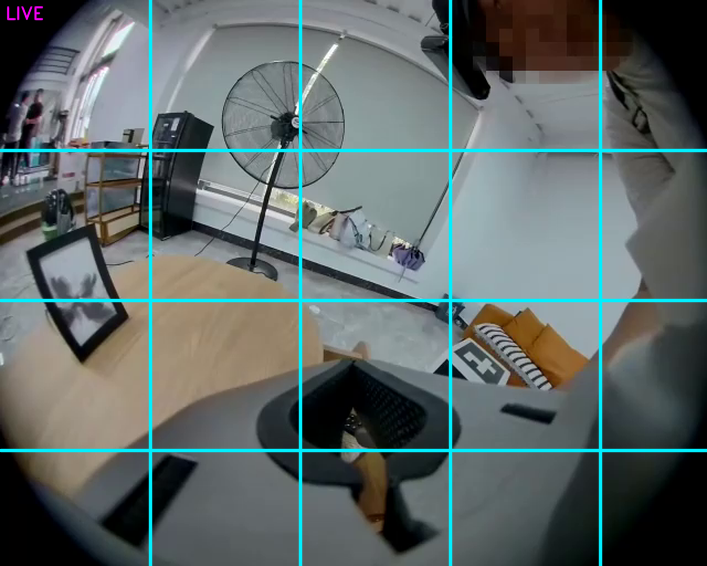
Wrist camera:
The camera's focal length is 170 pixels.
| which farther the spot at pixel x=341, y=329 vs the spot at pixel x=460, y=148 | The spot at pixel x=460, y=148. |
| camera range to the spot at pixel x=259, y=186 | 1.47 metres. |
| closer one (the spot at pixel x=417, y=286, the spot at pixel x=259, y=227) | The spot at pixel x=259, y=227. |
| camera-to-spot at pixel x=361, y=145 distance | 1.38 metres. |
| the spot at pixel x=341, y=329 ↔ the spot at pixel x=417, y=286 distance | 1.18 metres. |
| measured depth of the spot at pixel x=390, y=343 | 1.15 metres. |
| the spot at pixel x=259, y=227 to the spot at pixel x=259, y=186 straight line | 0.78 metres. |
